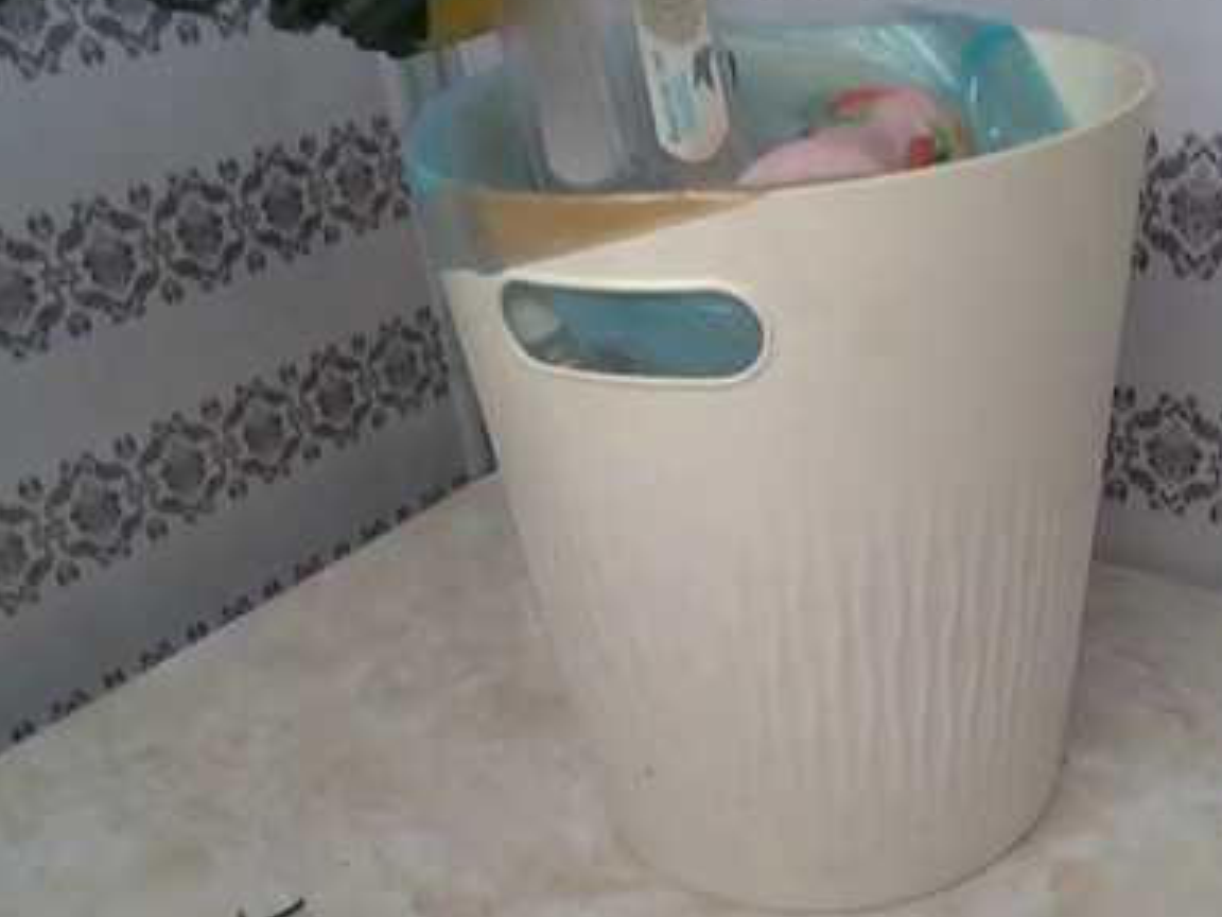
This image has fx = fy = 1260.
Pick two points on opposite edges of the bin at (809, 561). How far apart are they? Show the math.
Physical span: about 21.9 cm
Edge pixels: (536, 593), (1105, 427)
Span in the image = sqrt((1105 - 536)^2 + (593 - 427)^2) = 593 px
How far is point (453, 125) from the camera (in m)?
0.458
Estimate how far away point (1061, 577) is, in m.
0.471
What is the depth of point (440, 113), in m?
0.457
